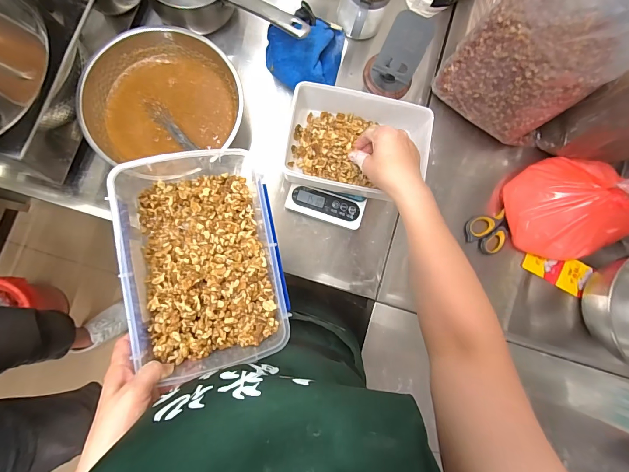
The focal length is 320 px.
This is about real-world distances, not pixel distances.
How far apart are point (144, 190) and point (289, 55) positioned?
329mm

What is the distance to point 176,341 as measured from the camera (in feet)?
1.28

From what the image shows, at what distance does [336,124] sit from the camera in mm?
541

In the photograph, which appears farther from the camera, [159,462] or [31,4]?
[31,4]

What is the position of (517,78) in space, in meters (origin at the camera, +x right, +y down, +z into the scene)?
(0.309, -0.240, 0.494)

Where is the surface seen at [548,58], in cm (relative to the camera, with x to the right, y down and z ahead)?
(33.7, -25.6, 46.7)

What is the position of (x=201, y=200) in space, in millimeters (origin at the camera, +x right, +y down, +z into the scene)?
(-153, -49, 435)

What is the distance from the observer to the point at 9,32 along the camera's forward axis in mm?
368

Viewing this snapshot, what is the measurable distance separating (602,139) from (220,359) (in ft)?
2.27

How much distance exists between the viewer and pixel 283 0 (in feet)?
2.46

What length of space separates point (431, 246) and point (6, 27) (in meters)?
0.55

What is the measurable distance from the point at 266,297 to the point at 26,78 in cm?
41.1

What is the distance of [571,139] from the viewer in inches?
22.63

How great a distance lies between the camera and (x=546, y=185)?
0.58 metres

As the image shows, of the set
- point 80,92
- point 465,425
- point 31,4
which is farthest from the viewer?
point 80,92

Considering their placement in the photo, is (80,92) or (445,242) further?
(80,92)

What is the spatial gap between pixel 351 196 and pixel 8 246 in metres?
1.46

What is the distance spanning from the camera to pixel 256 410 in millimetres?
259

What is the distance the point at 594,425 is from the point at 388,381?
0.41m

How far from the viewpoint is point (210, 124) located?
0.53 m

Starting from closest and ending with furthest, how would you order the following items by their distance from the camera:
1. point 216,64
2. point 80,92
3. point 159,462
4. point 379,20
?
1. point 159,462
2. point 80,92
3. point 216,64
4. point 379,20

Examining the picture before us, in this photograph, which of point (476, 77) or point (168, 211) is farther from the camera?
point (476, 77)

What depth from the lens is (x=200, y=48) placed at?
1.704 ft
